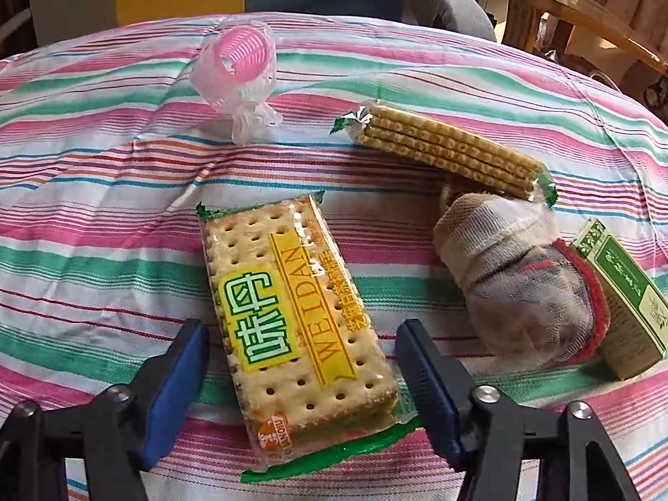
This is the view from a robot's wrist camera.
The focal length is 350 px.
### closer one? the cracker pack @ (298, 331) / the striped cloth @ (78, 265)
The cracker pack.

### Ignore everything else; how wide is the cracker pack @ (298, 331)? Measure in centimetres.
About 4.6 centimetres.

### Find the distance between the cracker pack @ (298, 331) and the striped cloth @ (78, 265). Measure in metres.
About 0.110 metres.

